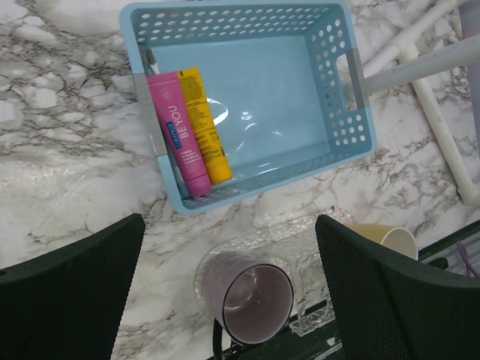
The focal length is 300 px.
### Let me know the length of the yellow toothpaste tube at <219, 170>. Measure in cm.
~14.8 cm.

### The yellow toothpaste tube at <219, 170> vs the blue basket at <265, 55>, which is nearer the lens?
The yellow toothpaste tube.

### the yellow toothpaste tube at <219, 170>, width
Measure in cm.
~2.6 cm.

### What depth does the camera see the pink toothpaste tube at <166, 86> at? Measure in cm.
~34.3 cm.

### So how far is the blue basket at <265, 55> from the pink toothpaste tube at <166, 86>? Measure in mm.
~166 mm.

